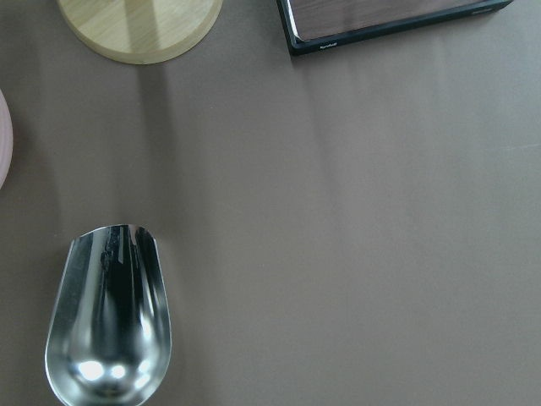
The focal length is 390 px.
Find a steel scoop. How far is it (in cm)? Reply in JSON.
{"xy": [107, 351], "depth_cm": 31.2}
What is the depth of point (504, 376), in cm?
35.3
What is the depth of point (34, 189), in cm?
34.4
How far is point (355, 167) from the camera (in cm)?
35.6
